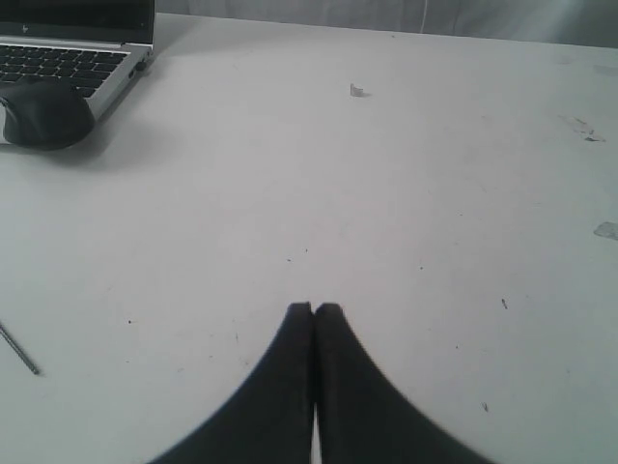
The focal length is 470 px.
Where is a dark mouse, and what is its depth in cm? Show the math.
Position in the image: (43, 110)
Opposite edges: (46, 81), (49, 149)
Size in pixels = √((49 - 46)² + (149 - 81)²) = 68 px
Actual size ≈ 5.4 cm
Depth = focal length · actual size / size in pixels = 470 · 5.4 / 68 = 37.3 cm
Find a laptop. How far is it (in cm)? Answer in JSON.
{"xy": [68, 58], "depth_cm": 49.3}
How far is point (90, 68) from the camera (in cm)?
47.8
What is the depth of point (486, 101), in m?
0.514
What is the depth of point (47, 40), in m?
0.523
